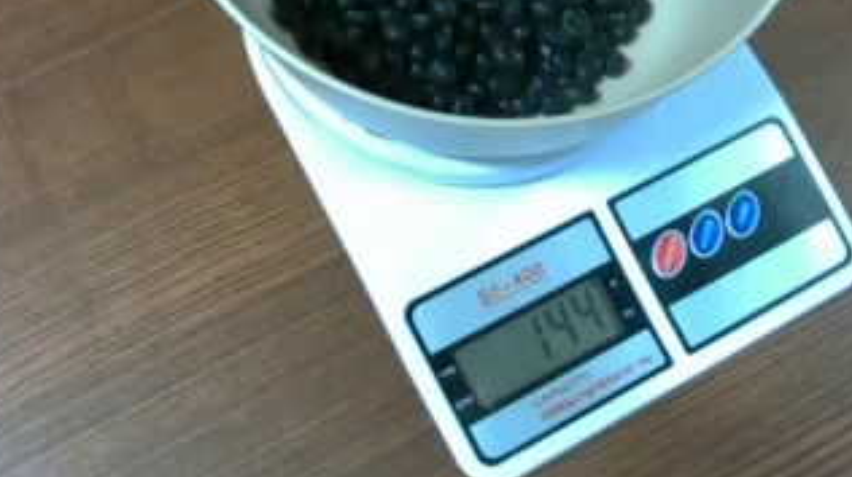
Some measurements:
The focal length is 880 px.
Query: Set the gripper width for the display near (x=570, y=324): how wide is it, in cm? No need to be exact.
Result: 2 cm.
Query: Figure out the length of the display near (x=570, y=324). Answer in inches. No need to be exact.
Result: 2 in.
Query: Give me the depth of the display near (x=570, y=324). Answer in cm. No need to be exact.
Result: 27 cm.
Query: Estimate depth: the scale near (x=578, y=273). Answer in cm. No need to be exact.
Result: 28 cm.
